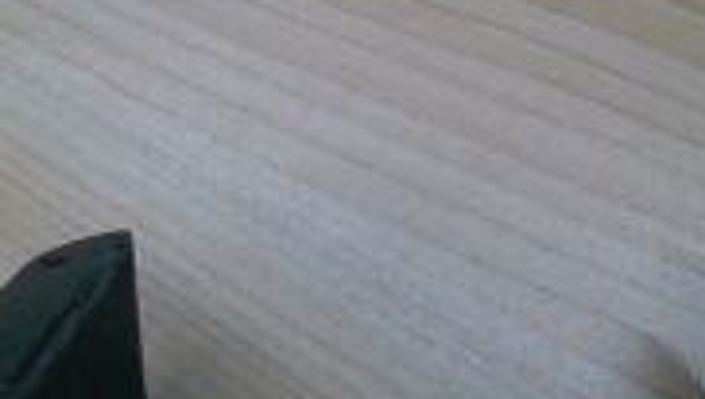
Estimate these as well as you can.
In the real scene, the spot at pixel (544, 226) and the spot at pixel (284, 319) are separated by 3.9 cm, point to point.
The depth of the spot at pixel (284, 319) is 11.1 cm.
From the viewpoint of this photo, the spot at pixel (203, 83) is 13.1 cm away.
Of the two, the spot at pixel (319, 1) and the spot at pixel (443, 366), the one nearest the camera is the spot at pixel (443, 366).
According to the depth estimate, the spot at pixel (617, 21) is 13.9 cm from the camera.
